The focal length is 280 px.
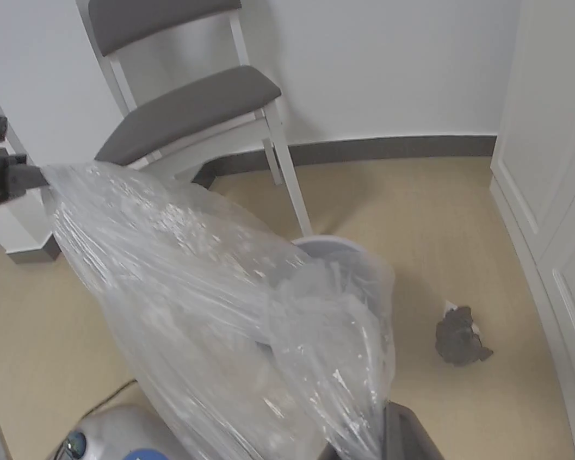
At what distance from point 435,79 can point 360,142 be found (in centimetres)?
34.2

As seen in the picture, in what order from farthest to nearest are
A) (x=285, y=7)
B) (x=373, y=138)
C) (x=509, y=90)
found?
1. (x=373, y=138)
2. (x=285, y=7)
3. (x=509, y=90)

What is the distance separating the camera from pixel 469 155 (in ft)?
2.948

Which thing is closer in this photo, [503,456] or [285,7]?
[503,456]

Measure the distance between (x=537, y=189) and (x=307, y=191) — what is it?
2.366 ft

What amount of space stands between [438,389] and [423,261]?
32.9 cm

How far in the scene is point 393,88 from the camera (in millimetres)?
828

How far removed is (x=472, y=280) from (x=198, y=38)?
109.5 centimetres

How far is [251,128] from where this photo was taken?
551 mm

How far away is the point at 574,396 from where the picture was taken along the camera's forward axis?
10.86 inches

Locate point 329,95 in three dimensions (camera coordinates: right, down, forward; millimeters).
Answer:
(122, -453, 904)

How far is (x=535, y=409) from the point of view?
328 mm

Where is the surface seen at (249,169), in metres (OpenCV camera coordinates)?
(-0.161, -0.245, 1.187)

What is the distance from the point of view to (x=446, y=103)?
802 millimetres

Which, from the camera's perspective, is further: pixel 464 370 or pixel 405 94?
pixel 405 94

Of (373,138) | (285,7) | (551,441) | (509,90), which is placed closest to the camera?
(551,441)

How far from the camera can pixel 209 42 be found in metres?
0.856

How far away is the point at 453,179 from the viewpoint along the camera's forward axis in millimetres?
841

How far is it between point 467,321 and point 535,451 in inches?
12.23

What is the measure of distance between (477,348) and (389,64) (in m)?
0.834

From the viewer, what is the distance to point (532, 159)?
0.455 metres

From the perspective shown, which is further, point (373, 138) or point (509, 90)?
point (373, 138)

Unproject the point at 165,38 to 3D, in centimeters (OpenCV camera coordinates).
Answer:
(-44.5, -63.3, 86.7)
